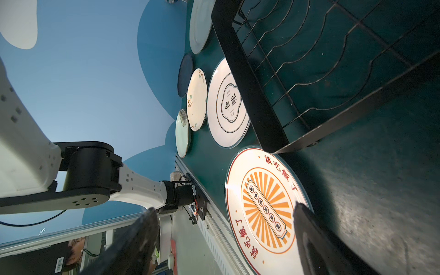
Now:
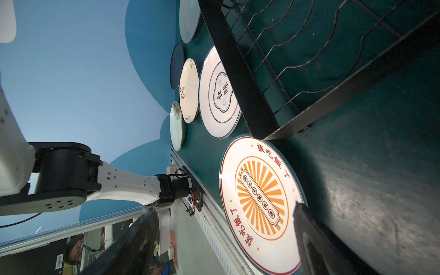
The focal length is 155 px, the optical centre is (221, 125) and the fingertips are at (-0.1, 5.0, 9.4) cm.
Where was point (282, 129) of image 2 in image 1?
[293, 144]
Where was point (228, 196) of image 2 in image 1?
[233, 206]
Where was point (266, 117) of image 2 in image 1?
[275, 130]
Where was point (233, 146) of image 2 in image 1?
[240, 157]
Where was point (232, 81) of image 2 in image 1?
[242, 93]
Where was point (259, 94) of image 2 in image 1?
[268, 107]
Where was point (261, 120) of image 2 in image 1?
[271, 133]
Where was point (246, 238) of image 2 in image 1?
[252, 250]
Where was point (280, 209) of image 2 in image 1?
[287, 222]
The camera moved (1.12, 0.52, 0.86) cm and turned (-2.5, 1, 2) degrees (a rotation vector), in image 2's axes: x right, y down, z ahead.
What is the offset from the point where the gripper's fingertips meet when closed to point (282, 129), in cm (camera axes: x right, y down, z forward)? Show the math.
Same point in image 1: (293, 144)
Lens distortion: small
With the camera's turn undone = (293, 144) rotated by (2.5, -1, -2) degrees = (290, 135)
Parallax in x = 290 - 282 = 8 px, too small to triangulate
Estimated depth: about 15.0 cm
Right of the camera = (x - centre x) * depth / focal length = (282 - 221) * 15.0 / 155 = 5.9 cm
Down from the camera = (y - centre y) * depth / focal length = (129 - 125) * 15.0 / 155 = 0.4 cm
From the fingertips = (right, down, depth) - fingertips = (5.9, 0.4, 15.0) - (-0.1, 5.0, 9.4) = (6.0, -4.6, 5.6) cm
Is that point where the fingertips would close? no
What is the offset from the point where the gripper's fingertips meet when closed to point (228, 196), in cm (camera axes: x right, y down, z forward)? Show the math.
Same point in image 1: (233, 206)
Lens distortion: small
With the camera's turn undone = (233, 206) rotated by (2.5, -1, -2) degrees = (233, 197)
Parallax in x = 233 - 228 = 5 px, too small to triangulate
Estimated depth: about 32.9 cm
Right of the camera: about 1.5 cm
Down from the camera: about 14.0 cm
From the fingertips = (right, down, depth) - fingertips = (1.5, 14.0, 32.9) - (-0.1, 5.0, 9.4) = (1.6, 9.0, 23.5) cm
Is that point where the fingertips would close? no
